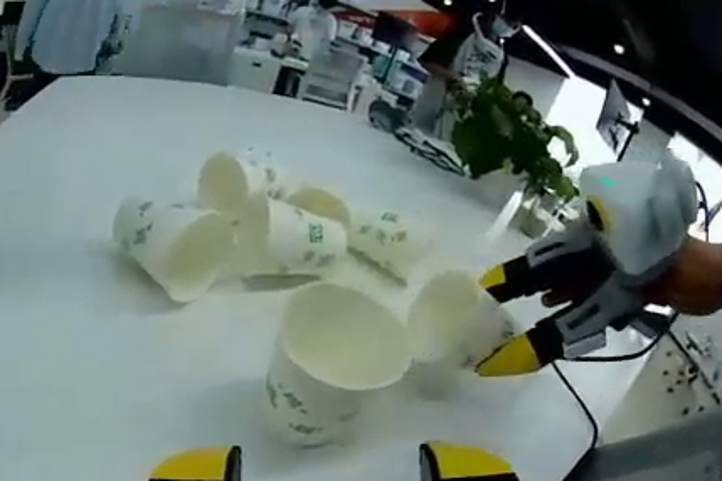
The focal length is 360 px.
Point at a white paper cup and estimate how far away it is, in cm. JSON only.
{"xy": [283, 239], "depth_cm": 28.2}
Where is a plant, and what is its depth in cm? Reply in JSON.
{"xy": [500, 135], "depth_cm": 68.0}
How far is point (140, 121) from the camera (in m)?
0.536
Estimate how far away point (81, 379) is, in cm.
18.3
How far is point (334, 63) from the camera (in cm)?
260.2
